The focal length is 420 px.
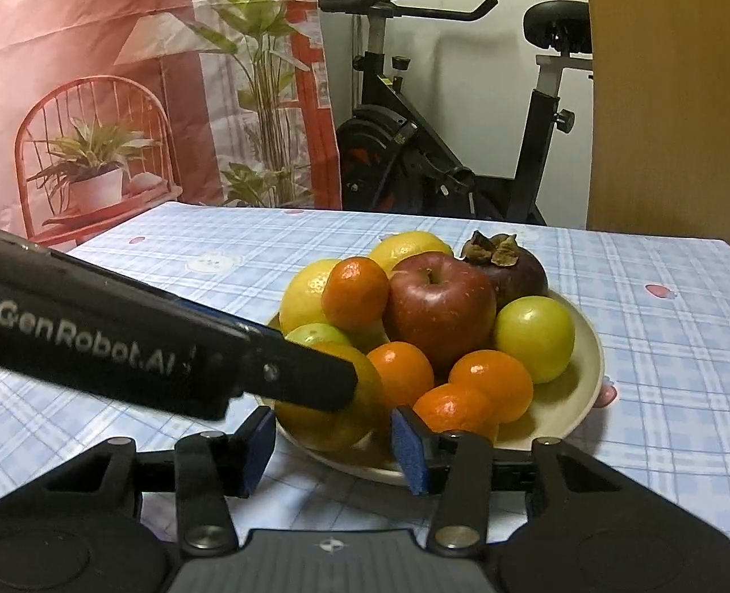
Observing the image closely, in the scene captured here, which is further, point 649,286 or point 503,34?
point 503,34

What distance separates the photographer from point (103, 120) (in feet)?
2.682

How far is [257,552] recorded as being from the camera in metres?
0.052

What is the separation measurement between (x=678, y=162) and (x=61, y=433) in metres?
0.686

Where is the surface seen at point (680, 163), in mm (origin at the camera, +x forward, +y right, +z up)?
(418, 411, 174)

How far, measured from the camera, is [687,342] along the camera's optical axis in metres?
0.240

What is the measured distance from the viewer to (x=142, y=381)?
0.065 meters

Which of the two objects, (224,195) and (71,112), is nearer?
(71,112)

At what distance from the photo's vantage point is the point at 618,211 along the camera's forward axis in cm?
52.1

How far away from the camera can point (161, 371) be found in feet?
0.224

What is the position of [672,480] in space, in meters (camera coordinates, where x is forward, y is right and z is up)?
(0.152, 0.152, -0.086)

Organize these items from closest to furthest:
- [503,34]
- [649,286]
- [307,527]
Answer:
[307,527] → [649,286] → [503,34]

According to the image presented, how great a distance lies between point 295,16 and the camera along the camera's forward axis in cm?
103.3

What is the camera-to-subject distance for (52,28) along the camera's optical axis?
2.086 ft

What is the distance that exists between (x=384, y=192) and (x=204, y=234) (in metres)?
0.902

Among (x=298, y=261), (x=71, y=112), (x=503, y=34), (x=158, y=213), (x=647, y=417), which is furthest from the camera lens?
(x=503, y=34)

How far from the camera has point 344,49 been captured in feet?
4.879

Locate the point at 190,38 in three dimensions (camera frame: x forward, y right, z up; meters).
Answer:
(0.877, -0.430, 0.670)

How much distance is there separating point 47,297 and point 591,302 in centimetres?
33.5

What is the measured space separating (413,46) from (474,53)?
26.3cm

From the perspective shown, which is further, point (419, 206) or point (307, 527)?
point (419, 206)

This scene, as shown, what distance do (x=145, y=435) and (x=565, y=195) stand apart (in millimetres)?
1275

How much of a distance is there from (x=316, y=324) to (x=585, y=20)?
31.80 inches
